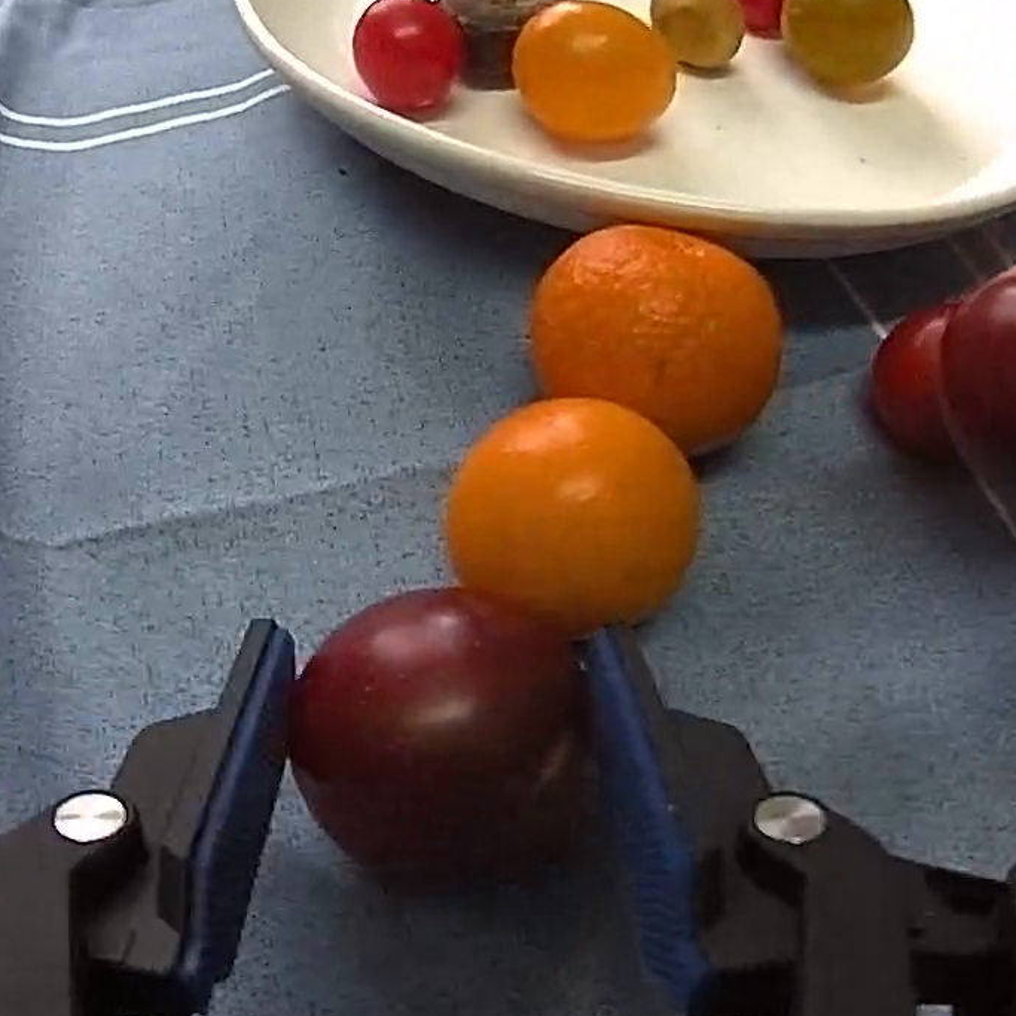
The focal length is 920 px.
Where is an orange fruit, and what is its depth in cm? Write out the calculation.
Location: (568, 512)
Opposite edges: (464, 461), (689, 561)
Apparent span = sqrt((689 - 464)^2 + (561 - 461)^2) = 246 px
Physical span ≈ 3.6 cm
Distance = focal length * physical span / apparent span = 920 * 3.6 / 246 = 13.5 cm
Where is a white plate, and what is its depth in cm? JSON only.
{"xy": [766, 164], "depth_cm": 21.2}
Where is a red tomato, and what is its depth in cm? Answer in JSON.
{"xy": [403, 42], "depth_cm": 20.9}
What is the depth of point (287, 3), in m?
0.241
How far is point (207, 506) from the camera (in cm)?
16.4
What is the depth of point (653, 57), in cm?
20.0
